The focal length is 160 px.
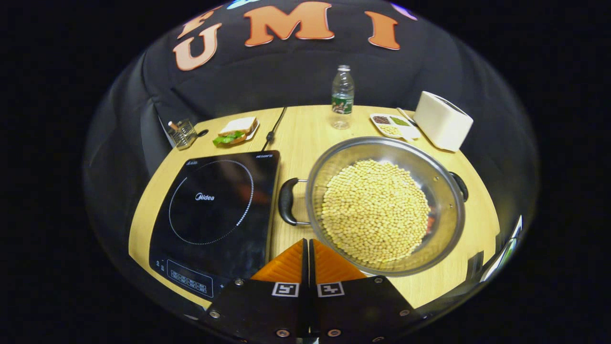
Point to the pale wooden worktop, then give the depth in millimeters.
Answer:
(305,129), 441 millimeters

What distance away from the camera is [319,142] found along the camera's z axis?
0.39 m

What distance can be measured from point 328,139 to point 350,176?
16.0 cm

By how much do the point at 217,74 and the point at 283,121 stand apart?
1.474 ft

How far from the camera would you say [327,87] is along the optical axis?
0.54m

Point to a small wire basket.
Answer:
(181, 134)

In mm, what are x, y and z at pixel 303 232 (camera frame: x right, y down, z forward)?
(-4, 102, 230)

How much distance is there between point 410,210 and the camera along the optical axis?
22.3cm

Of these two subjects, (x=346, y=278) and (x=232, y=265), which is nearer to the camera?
(x=346, y=278)

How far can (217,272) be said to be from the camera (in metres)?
0.14

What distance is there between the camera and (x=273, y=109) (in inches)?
22.60

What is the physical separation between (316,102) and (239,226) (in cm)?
62.1

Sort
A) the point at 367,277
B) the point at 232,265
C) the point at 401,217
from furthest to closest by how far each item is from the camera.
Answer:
the point at 401,217 > the point at 232,265 > the point at 367,277

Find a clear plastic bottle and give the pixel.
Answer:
[342,98]

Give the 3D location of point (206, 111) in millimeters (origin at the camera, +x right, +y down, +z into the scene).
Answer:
(-524, -388, 615)

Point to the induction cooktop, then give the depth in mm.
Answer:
(215, 210), 208 mm

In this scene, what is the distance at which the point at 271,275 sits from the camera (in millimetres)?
79

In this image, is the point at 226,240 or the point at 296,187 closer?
the point at 226,240

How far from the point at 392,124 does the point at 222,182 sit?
1.664 feet

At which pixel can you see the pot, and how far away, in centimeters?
(385, 205), 23.8 centimeters

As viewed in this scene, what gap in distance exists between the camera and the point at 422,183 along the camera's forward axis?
0.25 m

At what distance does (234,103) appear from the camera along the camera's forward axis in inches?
23.46

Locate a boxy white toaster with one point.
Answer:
(441,120)
